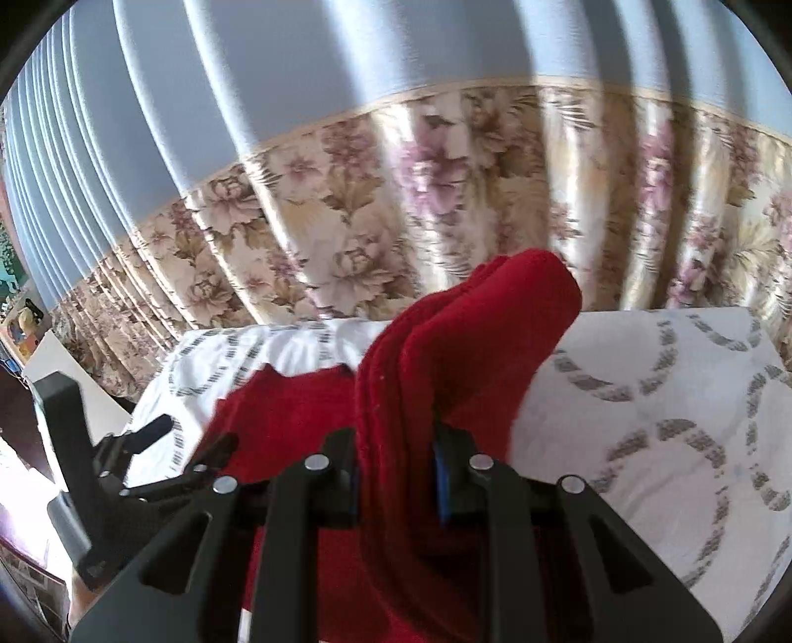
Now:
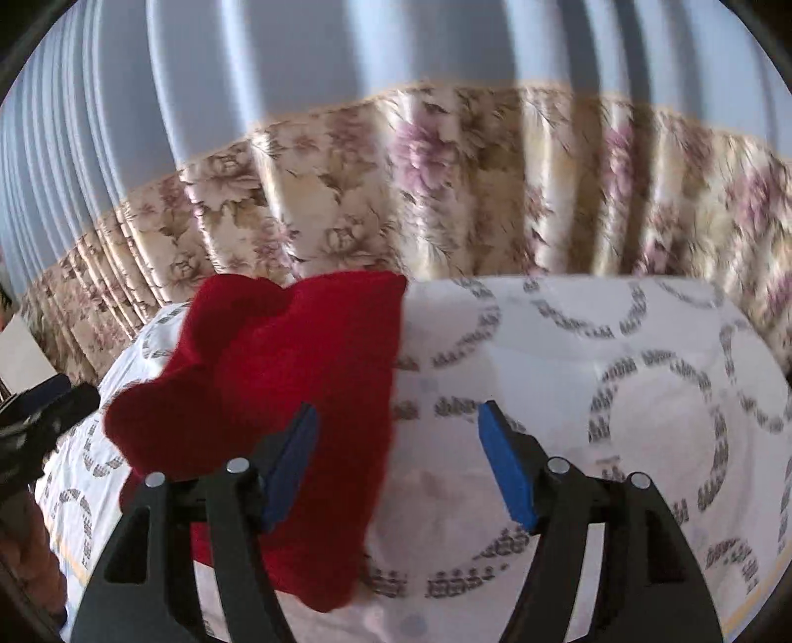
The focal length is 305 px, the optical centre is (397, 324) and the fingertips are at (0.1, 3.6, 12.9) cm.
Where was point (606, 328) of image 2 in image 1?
[624, 389]
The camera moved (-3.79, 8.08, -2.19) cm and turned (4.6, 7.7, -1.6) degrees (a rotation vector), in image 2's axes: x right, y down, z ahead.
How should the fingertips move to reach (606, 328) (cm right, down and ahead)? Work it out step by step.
In image 1: (624, 389)
Lens distortion: too large to triangulate
Depth by eye ~ 26.5 cm
Right of the camera ~ 22.0 cm
Down from the camera ~ 0.3 cm
From the fingertips = (right, down, depth) - fingertips = (22.0, 0.3, 26.5) - (0.1, 3.6, 12.9) = (21.9, -3.3, 13.6) cm
Between the fingers? no
